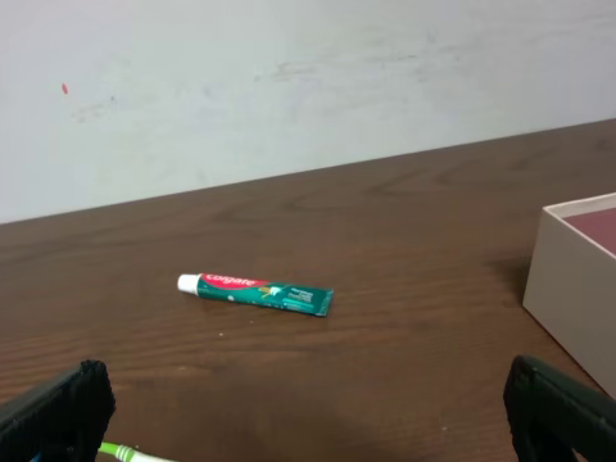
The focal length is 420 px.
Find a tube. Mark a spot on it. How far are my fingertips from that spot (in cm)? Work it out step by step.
Where the fingertips would meet: pixel (294, 379), depth ≈ 9.5 cm
Tube: pixel (299, 299), depth ≈ 36.3 cm
Forward = object depth - fingertip depth = 36.3 - 9.5 = 26.8 cm
Right of the fingertips ≈ 0.2 cm
Down from the fingertips ≈ 2.5 cm
Total distance = sqrt(forward^2 + right^2 + down^2) = sqrt(26.8^2 + 0.2^2 + 2.5^2) = 26.9 cm
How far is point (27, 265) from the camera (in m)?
0.495
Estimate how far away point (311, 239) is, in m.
0.467
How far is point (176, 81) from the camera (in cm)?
54.3
